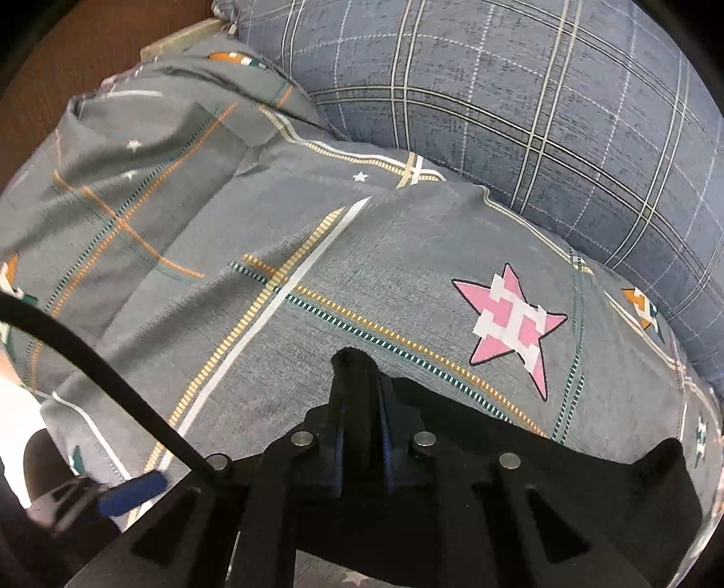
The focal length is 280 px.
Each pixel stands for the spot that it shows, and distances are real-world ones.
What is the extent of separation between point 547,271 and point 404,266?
14.5 cm

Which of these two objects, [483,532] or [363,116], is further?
[363,116]

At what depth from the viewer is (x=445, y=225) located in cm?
22.7

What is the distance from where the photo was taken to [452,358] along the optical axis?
175mm

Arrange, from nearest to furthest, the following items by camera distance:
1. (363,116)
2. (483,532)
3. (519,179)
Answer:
(483,532) → (519,179) → (363,116)

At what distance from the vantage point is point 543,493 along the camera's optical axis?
1.87 inches

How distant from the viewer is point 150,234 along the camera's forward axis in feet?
0.66

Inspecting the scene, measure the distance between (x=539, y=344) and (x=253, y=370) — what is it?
208mm

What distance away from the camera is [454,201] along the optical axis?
9.33 inches

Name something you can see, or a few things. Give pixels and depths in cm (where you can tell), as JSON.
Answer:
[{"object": "blue plaid pillow", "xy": [520, 104], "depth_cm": 18.5}, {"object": "grey patterned bedsheet", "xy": [280, 235]}, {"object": "black cable", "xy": [90, 362]}, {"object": "pink star", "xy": [511, 325], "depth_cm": 18.7}]

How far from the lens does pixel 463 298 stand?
0.20 m

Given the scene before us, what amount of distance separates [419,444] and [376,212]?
18.9cm

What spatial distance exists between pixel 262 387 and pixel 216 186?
0.704ft

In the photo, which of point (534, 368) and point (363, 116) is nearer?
point (534, 368)

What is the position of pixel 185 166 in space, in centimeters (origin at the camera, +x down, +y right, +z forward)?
(-14.4, -17.2, 21.0)

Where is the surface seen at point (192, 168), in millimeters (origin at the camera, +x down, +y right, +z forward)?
(-144, -167, 216)

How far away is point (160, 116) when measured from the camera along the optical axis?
17.4 centimetres

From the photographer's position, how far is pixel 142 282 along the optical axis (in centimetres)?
20.1
